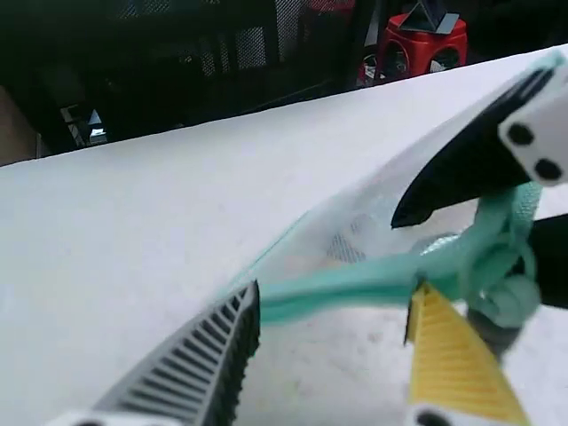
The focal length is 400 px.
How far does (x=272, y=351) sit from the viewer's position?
0.259 m

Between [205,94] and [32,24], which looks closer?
[32,24]

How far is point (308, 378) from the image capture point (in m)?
0.244

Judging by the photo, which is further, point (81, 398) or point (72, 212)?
point (72, 212)

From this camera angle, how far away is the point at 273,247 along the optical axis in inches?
12.72

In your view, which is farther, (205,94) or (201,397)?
(205,94)

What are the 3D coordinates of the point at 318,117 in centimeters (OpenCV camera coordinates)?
(4.1, -11.3, 47.9)

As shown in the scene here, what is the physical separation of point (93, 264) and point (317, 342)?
19.2 cm

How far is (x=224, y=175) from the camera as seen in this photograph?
404 mm

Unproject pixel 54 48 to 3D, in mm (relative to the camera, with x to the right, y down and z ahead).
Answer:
(-286, -205, 500)

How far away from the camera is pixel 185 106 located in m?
0.599

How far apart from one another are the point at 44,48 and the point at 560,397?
61.4 centimetres

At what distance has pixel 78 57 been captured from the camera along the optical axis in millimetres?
515

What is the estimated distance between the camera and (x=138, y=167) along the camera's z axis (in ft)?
1.388

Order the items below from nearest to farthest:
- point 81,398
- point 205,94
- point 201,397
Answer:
point 201,397
point 81,398
point 205,94

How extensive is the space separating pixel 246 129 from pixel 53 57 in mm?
271

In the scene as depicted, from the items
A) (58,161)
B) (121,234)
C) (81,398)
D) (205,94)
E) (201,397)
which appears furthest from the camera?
(205,94)

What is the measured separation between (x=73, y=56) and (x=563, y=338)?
58.7 cm

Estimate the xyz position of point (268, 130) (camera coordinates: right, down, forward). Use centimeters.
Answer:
(-1.7, -9.6, 46.4)

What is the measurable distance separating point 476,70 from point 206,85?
0.378 meters

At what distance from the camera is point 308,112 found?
491mm

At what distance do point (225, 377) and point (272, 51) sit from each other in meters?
0.557

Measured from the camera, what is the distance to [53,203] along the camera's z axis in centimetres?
38.6
